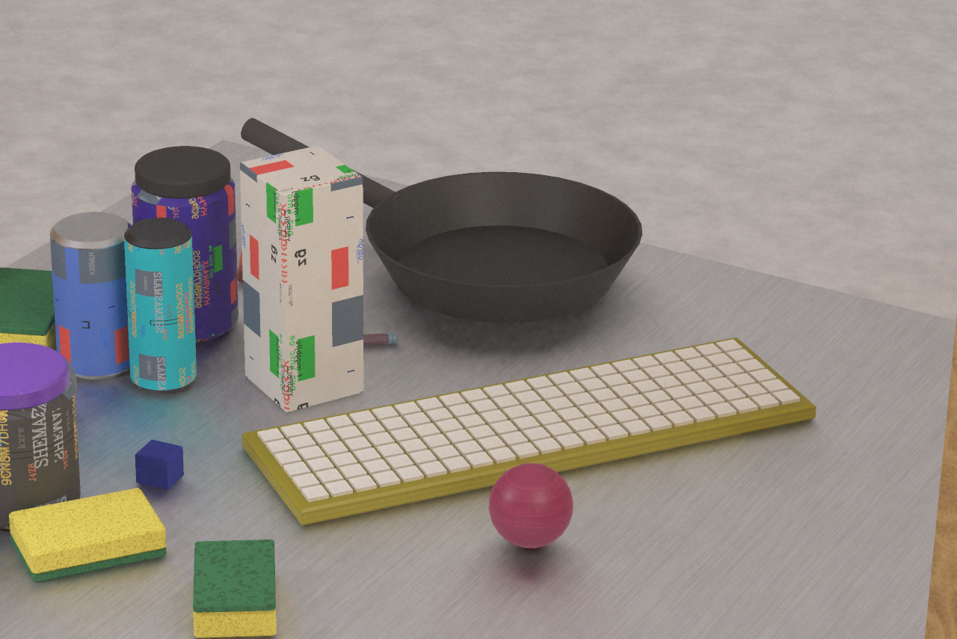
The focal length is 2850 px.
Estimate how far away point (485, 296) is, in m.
2.372
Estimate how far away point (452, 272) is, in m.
2.477
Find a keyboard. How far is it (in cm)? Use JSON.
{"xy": [522, 429], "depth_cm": 219.9}
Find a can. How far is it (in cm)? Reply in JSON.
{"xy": [160, 304], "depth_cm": 223.9}
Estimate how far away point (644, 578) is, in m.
2.037
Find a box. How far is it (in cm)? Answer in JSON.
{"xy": [303, 277], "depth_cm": 220.8}
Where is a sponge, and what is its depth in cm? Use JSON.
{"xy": [87, 534], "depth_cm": 203.4}
